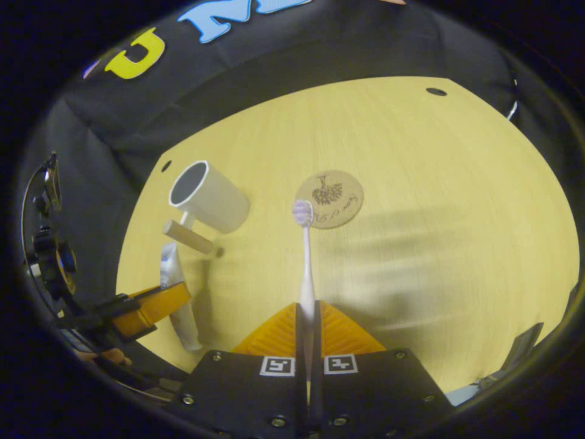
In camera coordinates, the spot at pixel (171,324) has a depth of 11 in.
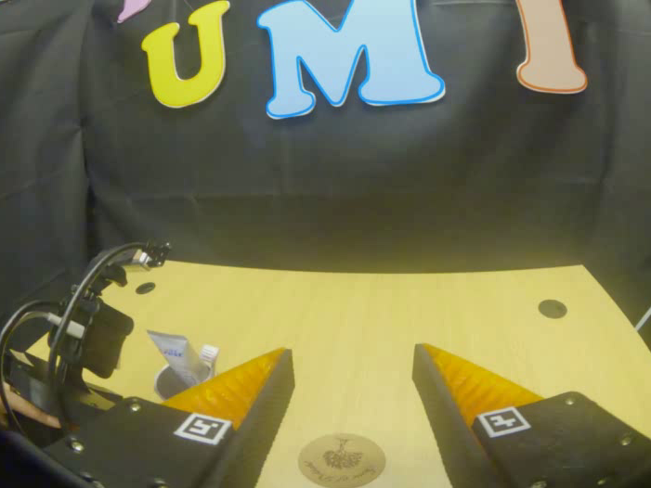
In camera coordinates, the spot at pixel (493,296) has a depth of 19 in.
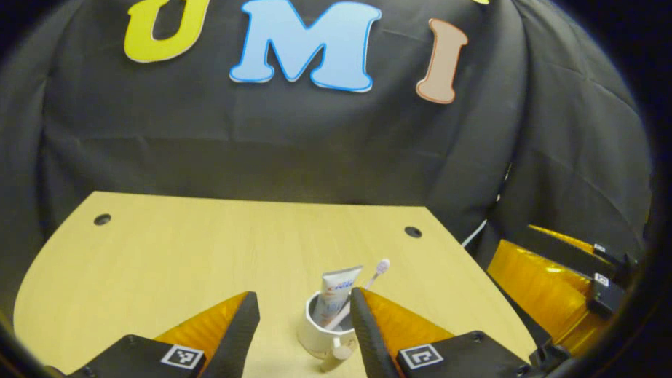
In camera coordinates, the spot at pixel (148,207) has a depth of 20 in.
